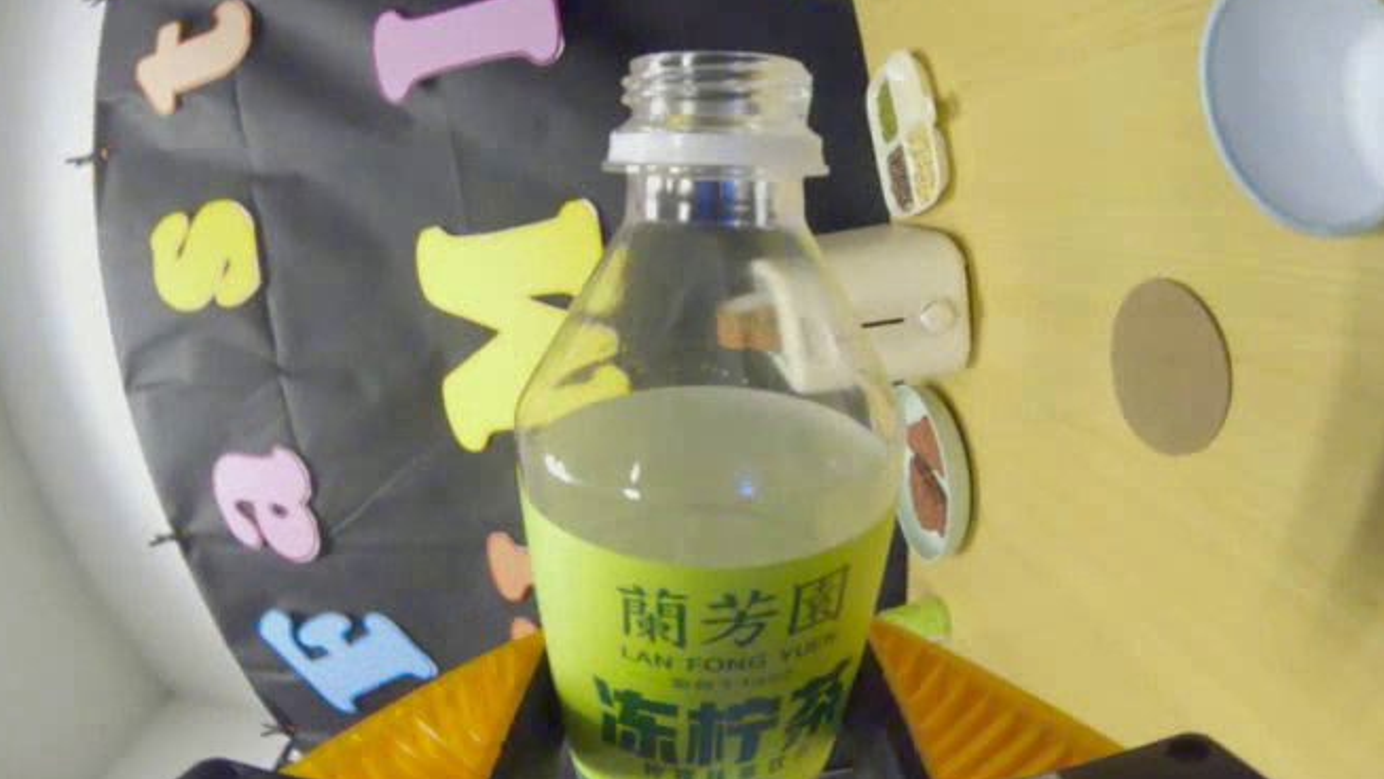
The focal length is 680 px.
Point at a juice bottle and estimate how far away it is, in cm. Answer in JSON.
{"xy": [707, 422], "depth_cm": 8.3}
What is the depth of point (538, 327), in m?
0.891
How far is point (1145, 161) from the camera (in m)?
0.304
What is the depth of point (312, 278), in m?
0.899
